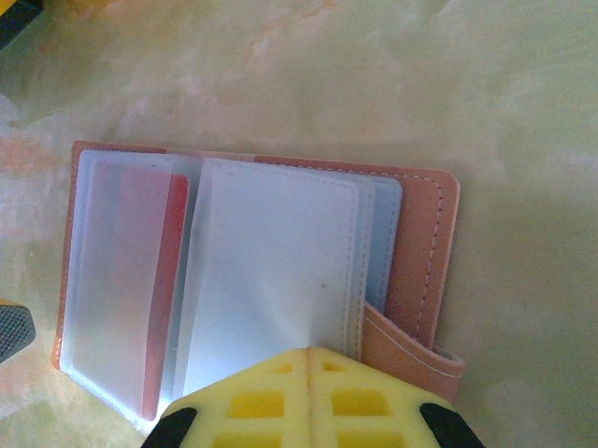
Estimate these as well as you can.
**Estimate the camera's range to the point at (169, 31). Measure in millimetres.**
I'd estimate 140 mm.

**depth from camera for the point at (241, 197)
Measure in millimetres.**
The camera is 100 mm from the point at (241, 197).

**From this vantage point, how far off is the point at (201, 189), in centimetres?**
Around 11.0 cm.

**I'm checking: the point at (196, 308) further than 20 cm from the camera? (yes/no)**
no

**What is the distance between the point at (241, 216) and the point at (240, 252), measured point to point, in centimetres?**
It's about 1.0 cm.

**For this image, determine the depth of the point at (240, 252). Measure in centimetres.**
Its depth is about 10.0 cm.

